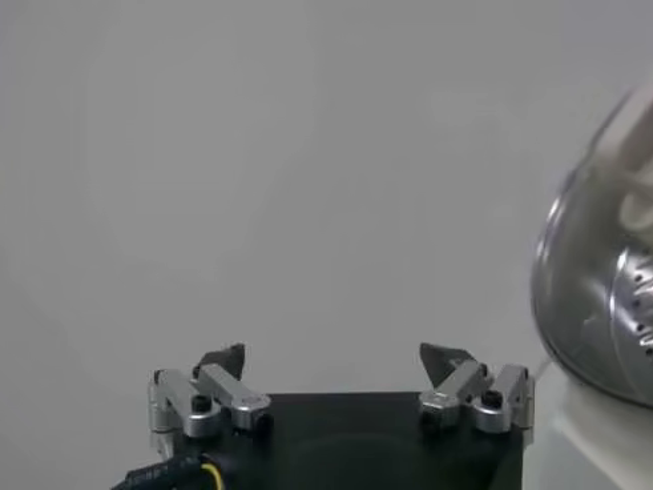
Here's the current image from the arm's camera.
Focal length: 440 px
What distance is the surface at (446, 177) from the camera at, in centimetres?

58.2 centimetres.

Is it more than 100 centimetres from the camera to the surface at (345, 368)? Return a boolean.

False

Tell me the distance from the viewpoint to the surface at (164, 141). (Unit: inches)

22.7 inches.

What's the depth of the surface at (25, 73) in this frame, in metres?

0.559 metres.

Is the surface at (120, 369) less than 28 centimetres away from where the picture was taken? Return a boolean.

False

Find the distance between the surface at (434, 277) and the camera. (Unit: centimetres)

61.2 centimetres.

